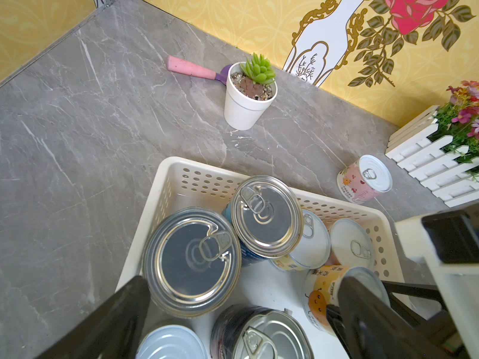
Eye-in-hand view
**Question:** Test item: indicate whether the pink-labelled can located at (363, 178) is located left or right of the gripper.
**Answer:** right

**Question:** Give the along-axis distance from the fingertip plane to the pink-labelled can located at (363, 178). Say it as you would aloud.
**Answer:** twenty-six centimetres

